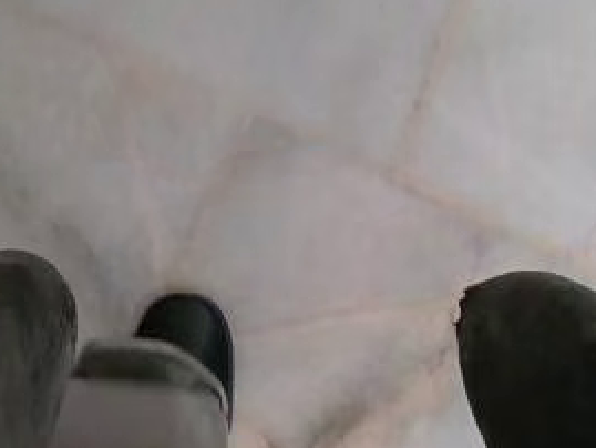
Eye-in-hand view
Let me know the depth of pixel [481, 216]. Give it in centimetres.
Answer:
I'd estimate 65.1 cm.
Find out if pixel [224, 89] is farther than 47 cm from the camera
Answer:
Yes.
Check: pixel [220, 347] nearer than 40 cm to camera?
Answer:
No.
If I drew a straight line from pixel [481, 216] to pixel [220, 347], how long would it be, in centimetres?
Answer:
About 20.8 cm apart.
